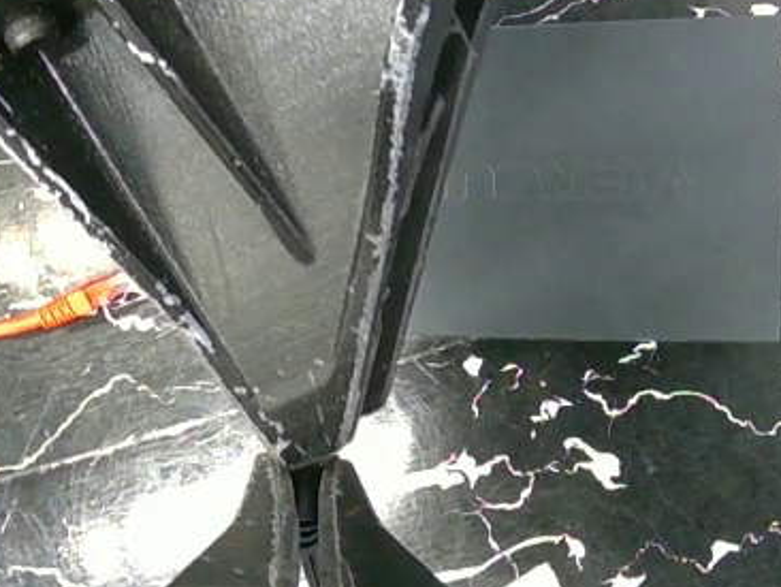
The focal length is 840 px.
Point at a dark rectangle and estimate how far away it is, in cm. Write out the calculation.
Position in the image: (613, 201)
Opposite edges: (597, 24), (597, 340)
Span in the image = 340 − 24 = 316 px
Physical span ≈ 10.1 cm
Distance = focal length × physical span / span in the image = 840 × 10.1 / 316 = 26.8 cm
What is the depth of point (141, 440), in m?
0.316
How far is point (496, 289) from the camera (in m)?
0.268
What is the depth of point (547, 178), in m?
0.266
